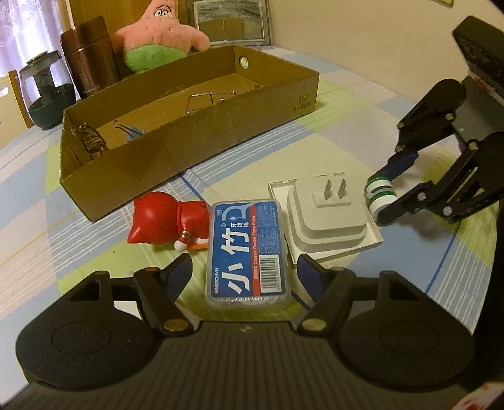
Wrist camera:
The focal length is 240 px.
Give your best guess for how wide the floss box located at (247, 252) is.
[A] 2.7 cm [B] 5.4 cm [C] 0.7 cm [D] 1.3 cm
B
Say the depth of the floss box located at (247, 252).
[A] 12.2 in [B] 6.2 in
B
